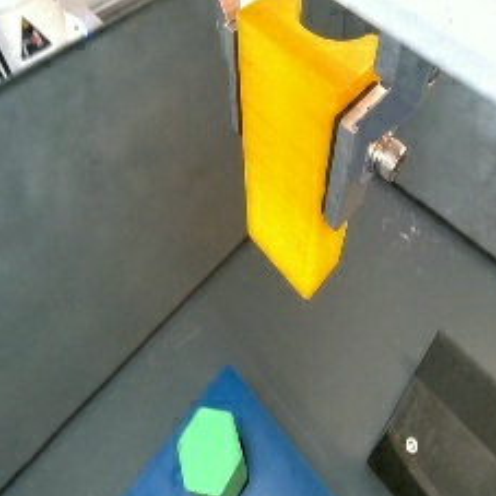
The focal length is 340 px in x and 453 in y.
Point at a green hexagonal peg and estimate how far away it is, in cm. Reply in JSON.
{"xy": [210, 453], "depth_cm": 21.0}
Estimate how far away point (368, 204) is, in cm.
43.0
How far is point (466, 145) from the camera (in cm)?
39.3
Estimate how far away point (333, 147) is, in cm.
12.2
